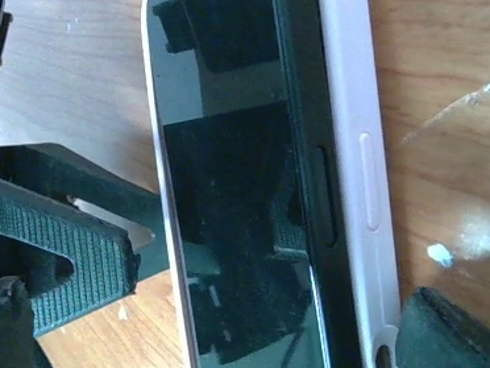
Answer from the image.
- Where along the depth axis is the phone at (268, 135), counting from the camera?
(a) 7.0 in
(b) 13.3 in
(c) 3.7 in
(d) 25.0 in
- c
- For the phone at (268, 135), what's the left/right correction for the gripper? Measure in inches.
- right 0.4 in
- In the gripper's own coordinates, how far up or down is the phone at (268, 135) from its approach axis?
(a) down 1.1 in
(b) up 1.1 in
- b
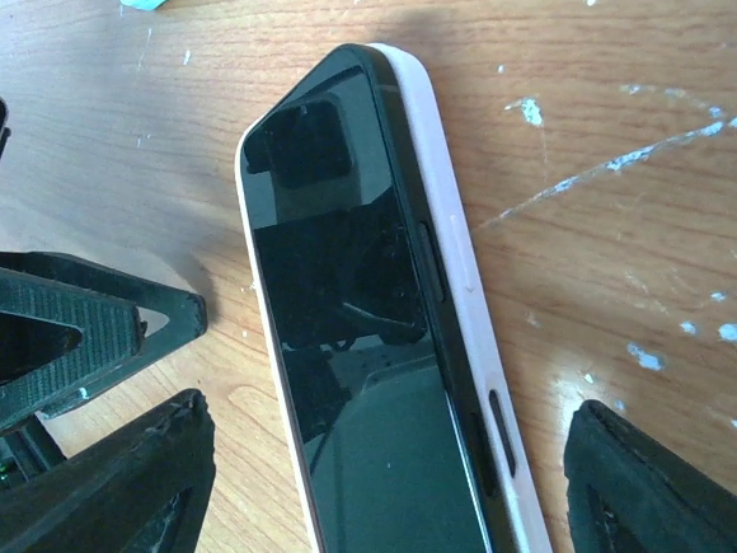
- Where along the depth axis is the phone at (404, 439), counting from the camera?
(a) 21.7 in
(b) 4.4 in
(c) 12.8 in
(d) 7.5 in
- b
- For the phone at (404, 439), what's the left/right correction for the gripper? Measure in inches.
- right 0.1 in
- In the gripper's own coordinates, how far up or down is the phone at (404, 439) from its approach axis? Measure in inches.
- down 0.7 in
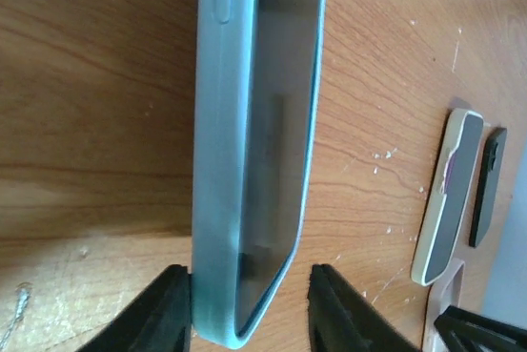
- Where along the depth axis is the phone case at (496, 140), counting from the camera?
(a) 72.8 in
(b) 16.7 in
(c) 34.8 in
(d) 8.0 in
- b
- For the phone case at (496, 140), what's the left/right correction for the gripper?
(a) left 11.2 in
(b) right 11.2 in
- b
